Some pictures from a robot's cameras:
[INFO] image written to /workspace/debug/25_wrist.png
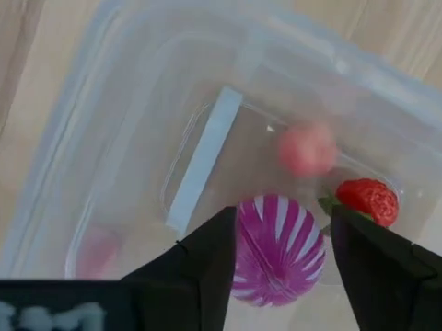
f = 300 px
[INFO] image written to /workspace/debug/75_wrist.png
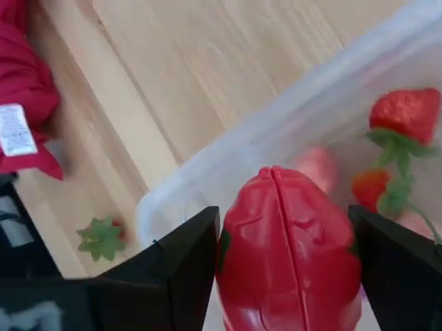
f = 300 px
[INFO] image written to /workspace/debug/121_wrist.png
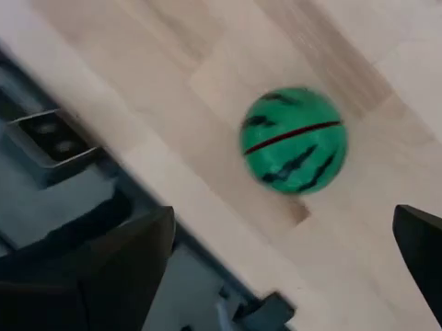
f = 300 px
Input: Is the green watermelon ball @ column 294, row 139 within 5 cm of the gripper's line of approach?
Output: Yes.
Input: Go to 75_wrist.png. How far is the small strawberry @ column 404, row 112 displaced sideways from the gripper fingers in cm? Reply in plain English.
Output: The arm's lateral step to align the jaws with the small strawberry @ column 404, row 112 is 5.8 cm right.
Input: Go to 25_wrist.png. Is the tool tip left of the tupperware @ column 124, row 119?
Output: No.
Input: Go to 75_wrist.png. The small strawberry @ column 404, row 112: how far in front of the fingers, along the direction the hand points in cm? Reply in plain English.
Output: The forward distance from the fingertips along the tool axis to the small strawberry @ column 404, row 112 is 4.0 cm.
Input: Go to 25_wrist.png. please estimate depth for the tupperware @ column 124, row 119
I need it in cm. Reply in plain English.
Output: The camera sees the tupperware @ column 124, row 119 at a depth of 15.3 cm.
